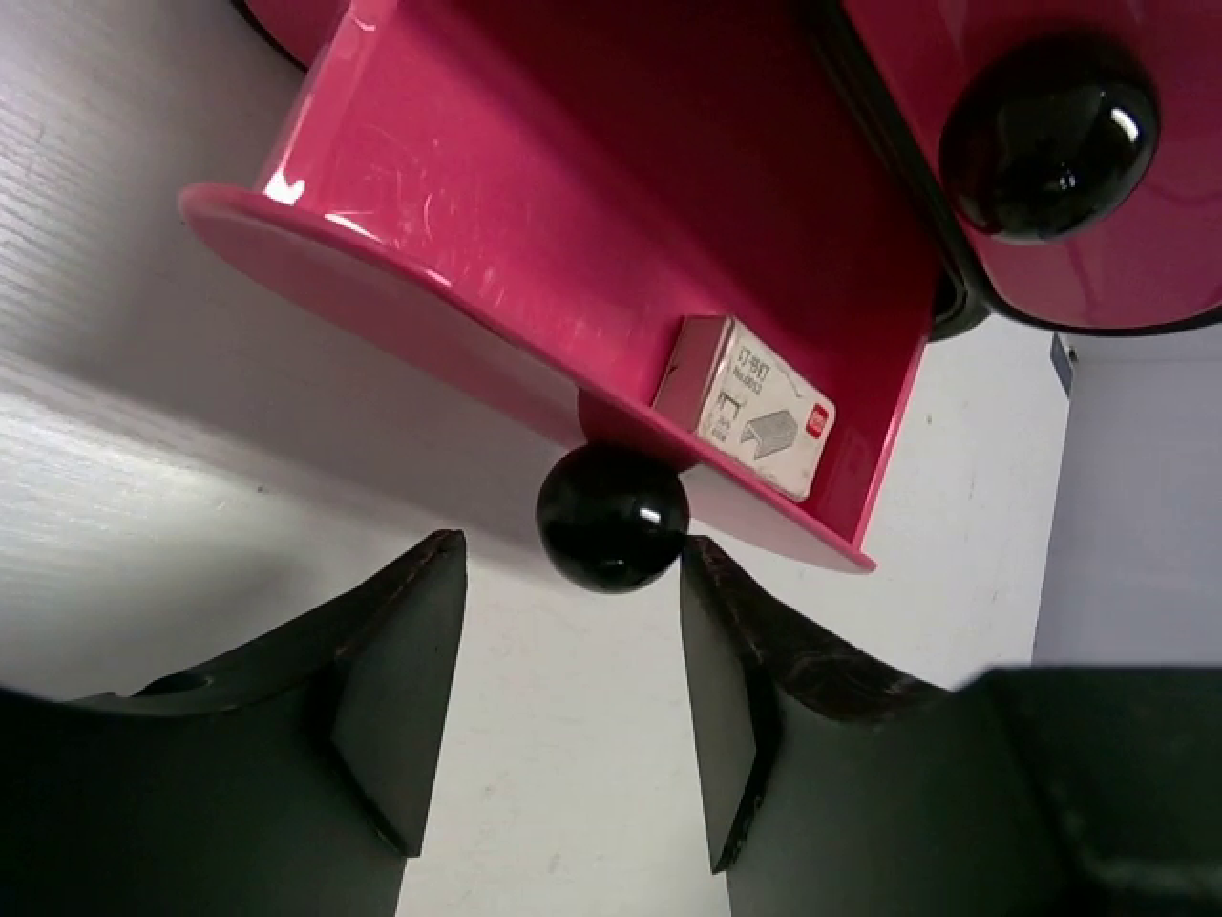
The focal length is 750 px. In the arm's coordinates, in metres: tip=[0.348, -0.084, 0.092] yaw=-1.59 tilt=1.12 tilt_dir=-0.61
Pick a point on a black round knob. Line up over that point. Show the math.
Black round knob: at (1051, 138)
Spot straight below the gripper: (569, 550)
Error right in the picture ≈ 0.023 m
Error up in the picture ≈ 0.067 m
Picture right, in the arm's axes = (cos(yaw), sin(yaw)) = (cos(-1.59), sin(-1.59)) = (-0.019, -1.000)
Picture up, in the arm's axes = (-sin(yaw), cos(yaw)) = (1.000, -0.019)
Move = error right · picture right + error up · picture up = 0.023 · (-0.019, -1.000) + 0.067 · (1.000, -0.019) = (0.067, -0.024) m
Target = tip + move = (0.348, -0.084) + (0.067, -0.024) = (0.415, -0.108) m
Length of the move = √(0.067² + (-0.024)²) = 0.071 m
Lined up before moving (within 0.02 m)? 0.071 ≥ 0.02, so no
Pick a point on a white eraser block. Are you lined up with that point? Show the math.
White eraser block: at (728, 390)
Spot straight below the gripper: (569, 550)
Error right in the picture ≈ 0.046 m
Error up in the picture ≈ 0.033 m
Picture right, in the arm's axes = (cos(yaw), sin(yaw)) = (cos(-1.59), sin(-1.59)) = (-0.019, -1.000)
Picture up, in the arm's axes = (-sin(yaw), cos(yaw)) = (1.000, -0.019)
Move = error right · picture right + error up · picture up = 0.046 · (-0.019, -1.000) + 0.033 · (1.000, -0.019) = (0.032, -0.047) m
Target = tip + move = (0.348, -0.084) + (0.032, -0.047) = (0.380, -0.131) m
Length of the move = √(0.032² + (-0.047)²) = 0.057 m
Lined up (within 0.02 m)? 0.057 ≥ 0.02, so no
